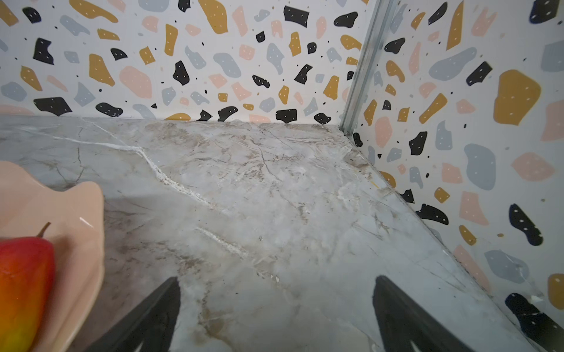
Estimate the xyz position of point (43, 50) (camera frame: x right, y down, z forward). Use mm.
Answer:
(-426, -209, 360)

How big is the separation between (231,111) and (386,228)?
1.305 feet

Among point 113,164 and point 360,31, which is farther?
point 360,31

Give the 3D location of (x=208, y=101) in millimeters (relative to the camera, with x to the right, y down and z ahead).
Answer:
(-159, -155, 460)

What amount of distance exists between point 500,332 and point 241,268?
0.24 meters

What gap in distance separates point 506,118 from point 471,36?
0.397 feet

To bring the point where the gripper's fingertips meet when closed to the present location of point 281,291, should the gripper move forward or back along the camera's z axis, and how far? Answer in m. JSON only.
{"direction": "forward", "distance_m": 0.092}

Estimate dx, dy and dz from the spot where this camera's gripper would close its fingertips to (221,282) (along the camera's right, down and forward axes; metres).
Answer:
(-0.051, 0.046, 0.091)

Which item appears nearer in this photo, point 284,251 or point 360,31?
point 284,251

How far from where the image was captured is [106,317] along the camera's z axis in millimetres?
154

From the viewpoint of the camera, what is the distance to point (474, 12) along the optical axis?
10.79 inches

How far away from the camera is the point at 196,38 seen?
39.1 centimetres

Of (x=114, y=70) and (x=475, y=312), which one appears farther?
(x=114, y=70)

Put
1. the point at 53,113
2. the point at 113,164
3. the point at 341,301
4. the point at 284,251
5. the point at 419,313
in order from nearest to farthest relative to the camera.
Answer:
the point at 419,313 → the point at 341,301 → the point at 284,251 → the point at 113,164 → the point at 53,113

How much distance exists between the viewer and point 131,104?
1.427ft

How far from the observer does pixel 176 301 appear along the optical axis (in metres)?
0.09

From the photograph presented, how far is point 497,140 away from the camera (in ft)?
0.82

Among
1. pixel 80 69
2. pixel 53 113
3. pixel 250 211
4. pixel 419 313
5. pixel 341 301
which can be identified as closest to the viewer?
pixel 419 313

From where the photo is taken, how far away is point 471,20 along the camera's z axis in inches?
10.94

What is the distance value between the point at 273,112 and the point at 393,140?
27.7cm

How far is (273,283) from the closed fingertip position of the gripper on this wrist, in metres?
0.11

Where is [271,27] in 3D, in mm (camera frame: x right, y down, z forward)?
(-11, -277, 402)

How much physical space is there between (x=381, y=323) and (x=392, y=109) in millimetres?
421

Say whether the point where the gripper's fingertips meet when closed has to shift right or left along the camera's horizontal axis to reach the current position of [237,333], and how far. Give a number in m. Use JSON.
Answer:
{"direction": "left", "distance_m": 0.031}

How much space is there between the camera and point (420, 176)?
35.5 centimetres

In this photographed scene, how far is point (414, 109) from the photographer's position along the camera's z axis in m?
0.36

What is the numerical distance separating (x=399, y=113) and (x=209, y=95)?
40.7 cm
